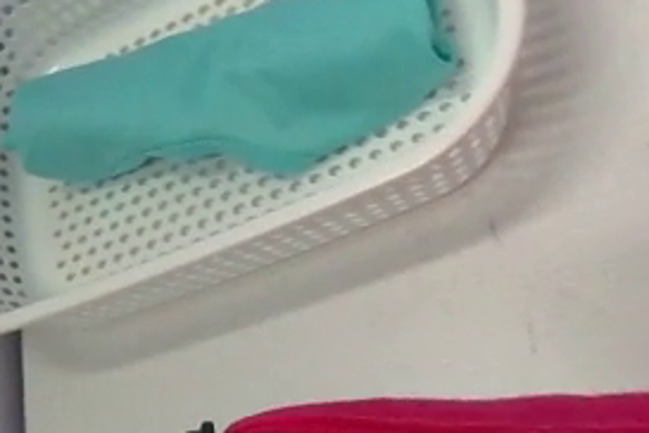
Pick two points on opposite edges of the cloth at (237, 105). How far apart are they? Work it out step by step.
True span ~ 8.4 cm
Edge pixels: (207, 26), (262, 168)
Span in the image = sqrt((262 - 207)**2 + (168 - 26)**2) = 152 px
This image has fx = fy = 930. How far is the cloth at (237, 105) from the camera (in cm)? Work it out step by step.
Depth = focal length * true span / span in the image = 930 * 8.4 / 152 = 51.4 cm
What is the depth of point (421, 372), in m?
0.461
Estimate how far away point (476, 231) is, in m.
0.464
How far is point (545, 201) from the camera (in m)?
0.452
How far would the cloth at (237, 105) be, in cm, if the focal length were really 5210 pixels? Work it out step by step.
Depth = focal length * true span / span in the image = 5210 * 8.4 / 152 = 287.9 cm
